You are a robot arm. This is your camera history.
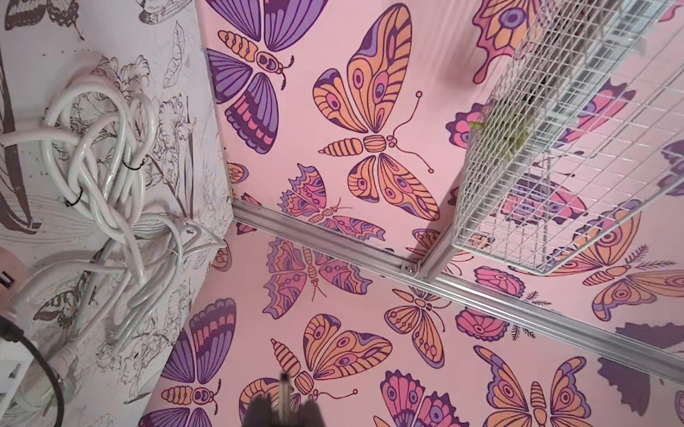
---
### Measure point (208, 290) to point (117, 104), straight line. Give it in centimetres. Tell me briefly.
Best guess: 53.7 cm.

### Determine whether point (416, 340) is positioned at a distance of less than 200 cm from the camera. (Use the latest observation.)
yes

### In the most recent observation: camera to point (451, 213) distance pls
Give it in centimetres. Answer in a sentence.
Point (451, 213) sits about 68.2 cm away.

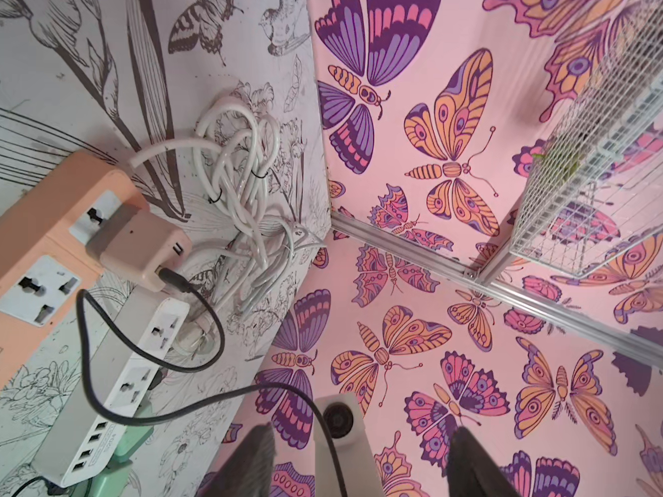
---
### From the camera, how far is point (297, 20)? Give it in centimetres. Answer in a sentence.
Its depth is about 41.3 cm.

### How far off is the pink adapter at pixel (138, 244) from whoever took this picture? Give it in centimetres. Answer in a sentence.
The camera is 22.8 cm from the pink adapter at pixel (138, 244).

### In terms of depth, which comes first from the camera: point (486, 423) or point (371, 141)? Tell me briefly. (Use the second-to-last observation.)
point (371, 141)

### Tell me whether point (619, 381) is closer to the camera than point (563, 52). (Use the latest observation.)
no

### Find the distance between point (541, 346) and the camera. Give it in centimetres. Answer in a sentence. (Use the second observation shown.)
It's 73.3 cm away.

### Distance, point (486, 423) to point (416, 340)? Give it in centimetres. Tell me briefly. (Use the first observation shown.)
Just about 16.2 cm.

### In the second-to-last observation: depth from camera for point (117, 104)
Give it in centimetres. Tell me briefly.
Roughly 30.0 cm from the viewpoint.

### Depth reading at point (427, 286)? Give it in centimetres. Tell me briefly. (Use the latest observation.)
81.3 cm from the camera.

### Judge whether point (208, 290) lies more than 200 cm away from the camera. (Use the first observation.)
no

